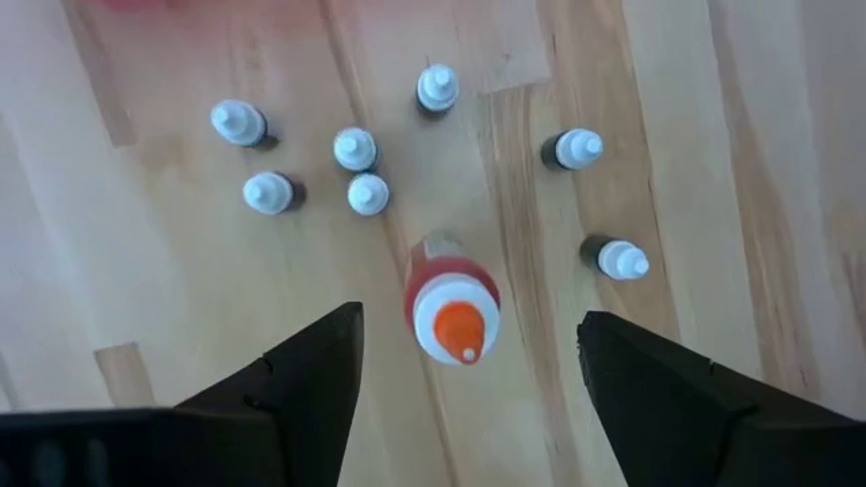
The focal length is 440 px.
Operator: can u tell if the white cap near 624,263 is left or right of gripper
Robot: right
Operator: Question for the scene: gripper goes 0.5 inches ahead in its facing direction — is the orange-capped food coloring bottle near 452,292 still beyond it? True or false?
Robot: true
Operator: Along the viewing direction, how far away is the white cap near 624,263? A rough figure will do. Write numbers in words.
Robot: eight inches
